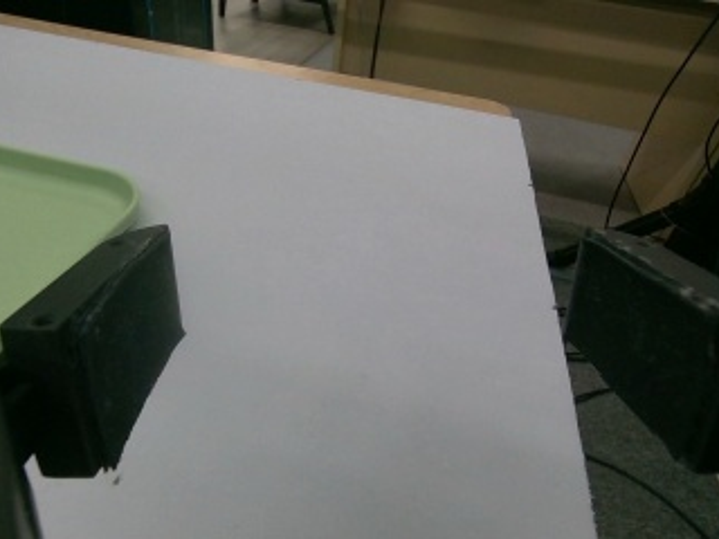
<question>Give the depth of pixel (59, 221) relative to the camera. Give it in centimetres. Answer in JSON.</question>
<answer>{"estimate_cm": 23.0}</answer>
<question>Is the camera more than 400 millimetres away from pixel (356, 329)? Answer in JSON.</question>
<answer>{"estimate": false}</answer>
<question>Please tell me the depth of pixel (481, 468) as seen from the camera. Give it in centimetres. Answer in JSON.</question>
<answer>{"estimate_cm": 16.0}</answer>
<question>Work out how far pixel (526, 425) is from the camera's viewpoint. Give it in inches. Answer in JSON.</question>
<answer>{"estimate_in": 6.9}</answer>
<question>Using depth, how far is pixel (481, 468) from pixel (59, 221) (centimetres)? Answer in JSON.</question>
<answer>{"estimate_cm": 21.6}</answer>
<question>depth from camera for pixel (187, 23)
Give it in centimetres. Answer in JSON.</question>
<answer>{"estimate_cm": 173.1}</answer>
